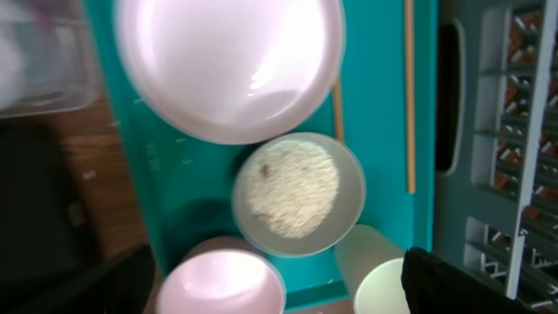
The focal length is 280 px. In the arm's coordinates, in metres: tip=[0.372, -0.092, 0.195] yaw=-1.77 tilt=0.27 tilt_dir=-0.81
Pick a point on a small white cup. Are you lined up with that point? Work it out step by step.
Small white cup: at (369, 255)
Going straight down, the gripper lands at: (249, 145)
Error right in the picture ~ 0.105 m
Error up in the picture ~ -0.095 m
Picture right, in the arm's axes = (cos(yaw), sin(yaw)) = (cos(-1.77), sin(-1.77)) = (-0.198, -0.980)
Picture up, in the arm's axes = (-sin(yaw), cos(yaw)) = (0.980, -0.198)
Move = error right * picture right + error up * picture up = 0.105 * (-0.198, -0.980) + (-0.095) * (0.980, -0.198) = (-0.114, -0.084) m
Target = tip + move = (0.372, -0.092) + (-0.114, -0.084) = (0.258, -0.176) m
Length of the move = sqrt((-0.114)**2 + (-0.084)**2) = 0.142 m
Lined up (within 0.02 m)? 0.142 >= 0.02, so no
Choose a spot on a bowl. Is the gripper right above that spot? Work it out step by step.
Bowl: at (283, 247)
Going straight down, the gripper lands at: (249, 145)
Error right in the picture ~ 0.030 m
Error up in the picture ~ -0.100 m
Picture right, in the arm's axes = (cos(yaw), sin(yaw)) = (cos(-1.77), sin(-1.77)) = (-0.198, -0.980)
Picture up, in the arm's axes = (-sin(yaw), cos(yaw)) = (0.980, -0.198)
Move = error right * picture right + error up * picture up = 0.030 * (-0.198, -0.980) + (-0.100) * (0.980, -0.198) = (-0.104, -0.010) m
Target = tip + move = (0.372, -0.092) + (-0.104, -0.010) = (0.268, -0.102) m
Length of the move = sqrt((-0.104)**2 + (-0.010)**2) = 0.104 m
Lined up (within 0.02 m)? 0.104 >= 0.02, so no
